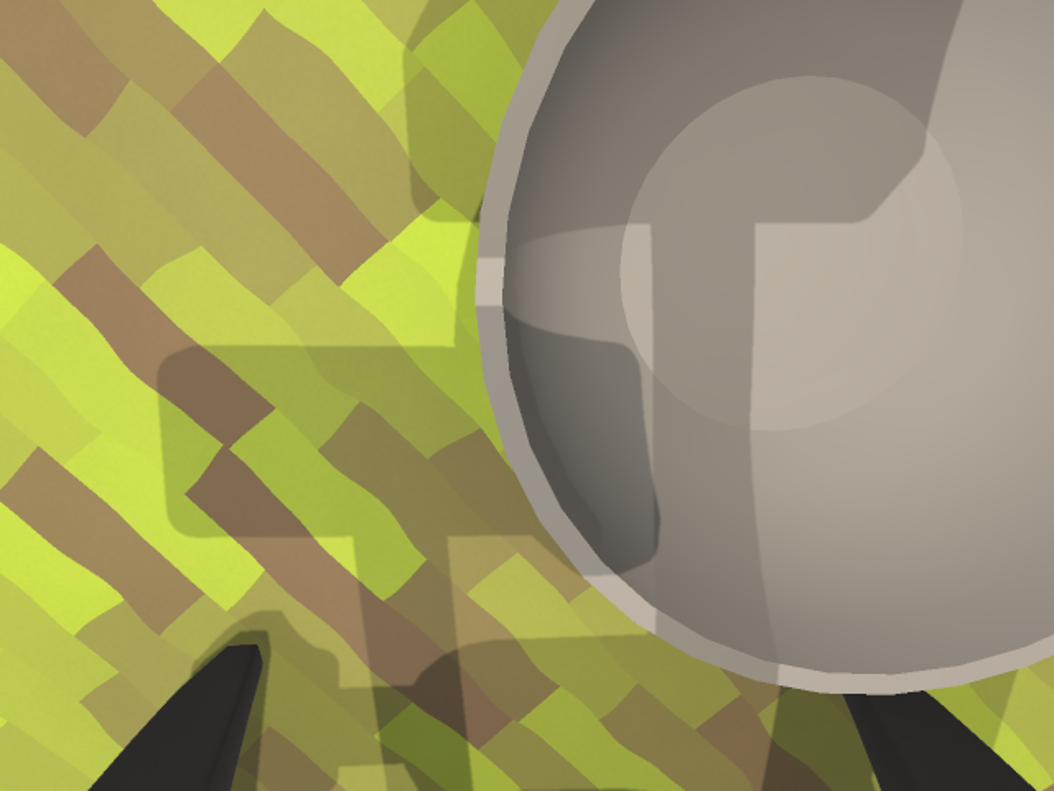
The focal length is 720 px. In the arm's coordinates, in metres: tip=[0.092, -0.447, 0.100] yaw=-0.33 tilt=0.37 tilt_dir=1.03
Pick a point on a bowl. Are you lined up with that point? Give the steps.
Bowl: pixel (837, 325)
Spot straight below the gripper: (534, 616)
Offset right in the picture ≈ 0.049 m
Offset up in the picture ≈ 0.054 m
Picture right, in the arm's axes = (cos(yaw), sin(yaw)) = (cos(-0.33), sin(-0.33)) = (0.946, -0.324)
Picture up, in the arm's axes = (-sin(yaw), cos(yaw)) = (0.324, 0.946)
Move = offset right × picture right + offset up × picture up = 0.049 × (0.946, -0.324) + 0.054 × (0.324, 0.946) = (0.064, 0.035) m
Target = tip + move = (0.092, -0.447) + (0.064, 0.035) = (0.156, -0.412) m
Distance to move = √(0.064² + 0.035²) = 0.073 m
Lined up (within 0.02 m)? 0.073 ≥ 0.02, so no
